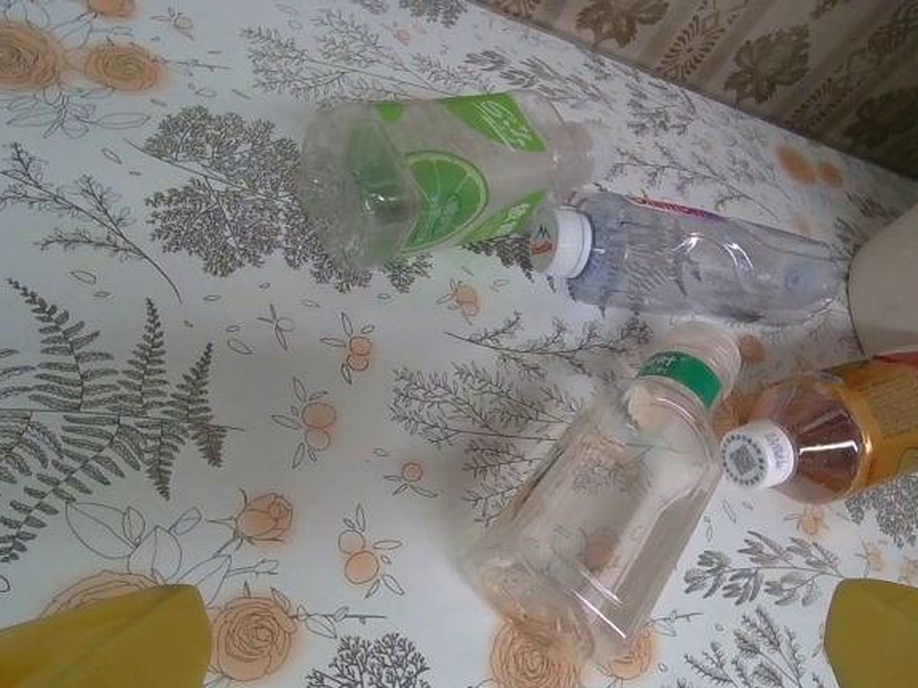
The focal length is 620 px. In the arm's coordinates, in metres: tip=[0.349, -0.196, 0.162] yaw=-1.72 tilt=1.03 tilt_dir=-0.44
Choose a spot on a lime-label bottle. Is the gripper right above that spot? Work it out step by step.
Lime-label bottle: at (420, 168)
Spot straight below the gripper: (330, 676)
Gap right in the picture ≈ 0.000 m
Gap up in the picture ≈ 0.178 m
Picture right, in the arm's axes = (cos(yaw), sin(yaw)) = (cos(-1.72), sin(-1.72)) = (-0.149, -0.989)
Picture up, in the arm's axes = (-sin(yaw), cos(yaw)) = (0.989, -0.149)
Move = gap right × picture right + gap up × picture up = 0.000 × (-0.149, -0.989) + 0.178 × (0.989, -0.149) = (0.176, -0.027) m
Target = tip + move = (0.349, -0.196) + (0.176, -0.027) = (0.525, -0.223) m
Length of the move = √(0.176² + (-0.027)²) = 0.178 m
Lined up (within 0.02 m)? 0.178 ≥ 0.02, so no
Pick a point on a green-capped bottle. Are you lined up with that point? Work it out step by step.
Green-capped bottle: at (604, 511)
Spot straight below the gripper: (330, 676)
Gap right in the picture ≈ 0.077 m
Gap up in the picture ≈ 0.051 m
Picture right, in the arm's axes = (cos(yaw), sin(yaw)) = (cos(-1.72), sin(-1.72)) = (-0.149, -0.989)
Picture up, in the arm's axes = (-sin(yaw), cos(yaw)) = (0.989, -0.149)
Move = gap right × picture right + gap up × picture up = 0.077 × (-0.149, -0.989) + 0.051 × (0.989, -0.149) = (0.039, -0.084) m
Target = tip + move = (0.349, -0.196) + (0.039, -0.084) = (0.388, -0.280) m
Length of the move = √(0.039² + (-0.084)²) = 0.093 m
Lined up (within 0.02 m)? 0.093 ≥ 0.02, so no
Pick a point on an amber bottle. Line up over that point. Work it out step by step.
Amber bottle: at (851, 431)
Spot straight below the gripper: (330, 676)
Gap right in the picture ≈ 0.210 m
Gap up in the picture ≈ 0.102 m
Picture right, in the arm's axes = (cos(yaw), sin(yaw)) = (cos(-1.72), sin(-1.72)) = (-0.149, -0.989)
Picture up, in the arm's axes = (-sin(yaw), cos(yaw)) = (0.989, -0.149)
Move = gap right × picture right + gap up × picture up = 0.210 × (-0.149, -0.989) + 0.102 × (0.989, -0.149) = (0.070, -0.223) m
Target = tip + move = (0.349, -0.196) + (0.070, -0.223) = (0.419, -0.419) m
Length of the move = √(0.070² + (-0.223)²) = 0.234 m
Lined up already (within 0.02 m)? 0.234 ≥ 0.02, so no
